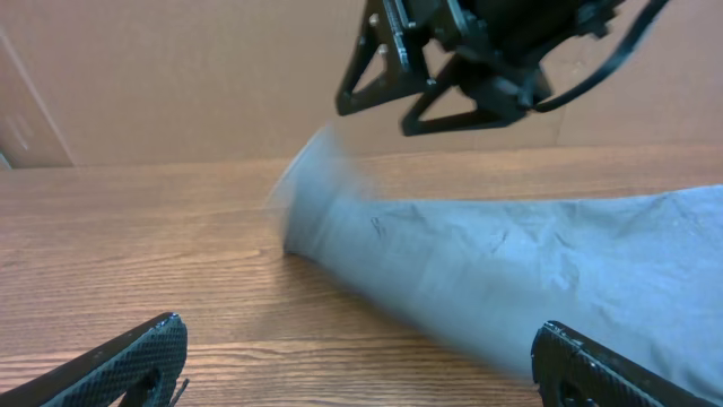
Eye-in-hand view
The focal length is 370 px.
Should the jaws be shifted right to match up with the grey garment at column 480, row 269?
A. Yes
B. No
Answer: A
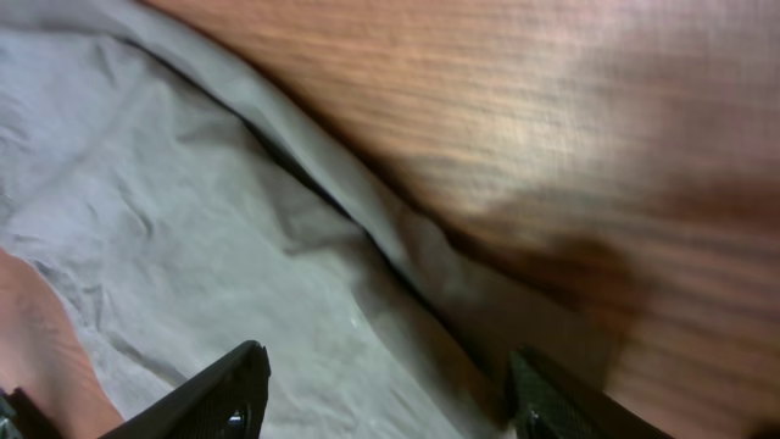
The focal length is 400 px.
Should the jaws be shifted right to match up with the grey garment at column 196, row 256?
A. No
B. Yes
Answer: A
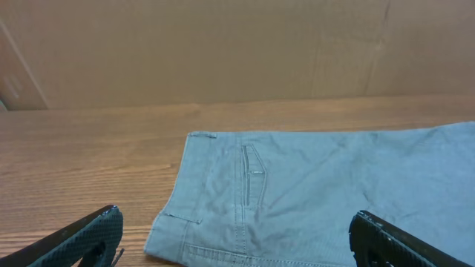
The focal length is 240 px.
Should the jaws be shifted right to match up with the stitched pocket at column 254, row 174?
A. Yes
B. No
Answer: A
